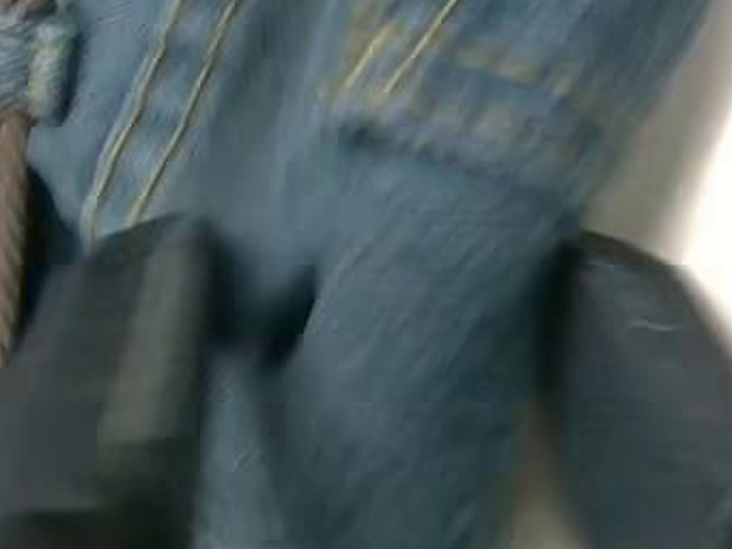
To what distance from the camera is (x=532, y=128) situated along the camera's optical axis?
79 millimetres

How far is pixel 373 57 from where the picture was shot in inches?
3.30

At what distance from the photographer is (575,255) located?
0.081 m

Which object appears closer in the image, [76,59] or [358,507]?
[358,507]

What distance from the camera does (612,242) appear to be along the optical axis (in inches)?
3.34

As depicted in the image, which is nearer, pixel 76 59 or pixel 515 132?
pixel 515 132

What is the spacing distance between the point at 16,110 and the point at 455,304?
0.067m

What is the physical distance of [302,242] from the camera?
0.088 metres

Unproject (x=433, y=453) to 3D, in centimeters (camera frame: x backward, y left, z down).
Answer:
(-8.1, -0.6, 1.7)

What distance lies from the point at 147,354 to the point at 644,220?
0.056 m

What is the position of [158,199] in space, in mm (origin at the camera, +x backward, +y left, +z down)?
(-101, 25, -9)

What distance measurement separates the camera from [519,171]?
78 millimetres

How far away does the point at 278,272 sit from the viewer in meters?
0.090

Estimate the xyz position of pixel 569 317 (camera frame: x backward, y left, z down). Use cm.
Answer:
(-8.0, -1.9, 0.4)

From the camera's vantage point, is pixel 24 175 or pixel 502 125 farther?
pixel 24 175

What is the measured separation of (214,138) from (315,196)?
19 mm

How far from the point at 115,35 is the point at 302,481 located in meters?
0.060

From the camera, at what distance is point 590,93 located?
80mm

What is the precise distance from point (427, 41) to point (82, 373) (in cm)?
4.4

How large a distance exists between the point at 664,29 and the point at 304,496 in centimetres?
6.0

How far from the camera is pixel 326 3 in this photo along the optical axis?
0.094 meters
